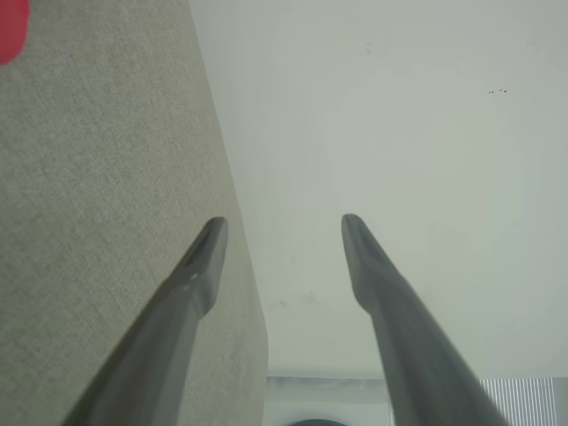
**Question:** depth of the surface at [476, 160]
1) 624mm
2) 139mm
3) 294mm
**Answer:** 1

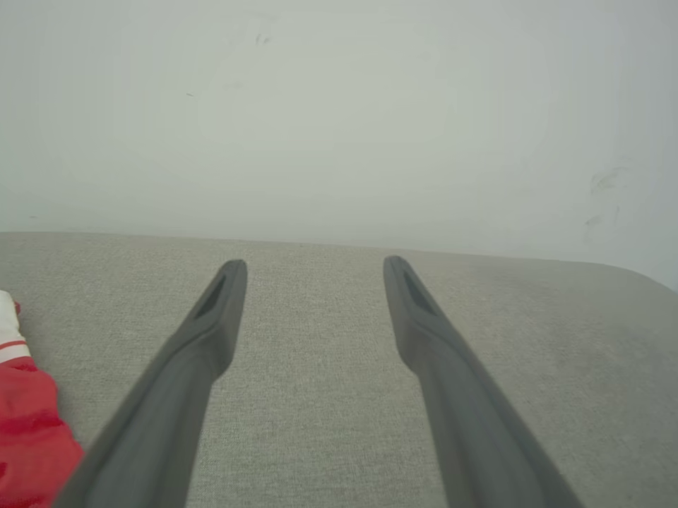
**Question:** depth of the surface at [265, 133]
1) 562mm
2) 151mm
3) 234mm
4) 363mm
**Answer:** 1

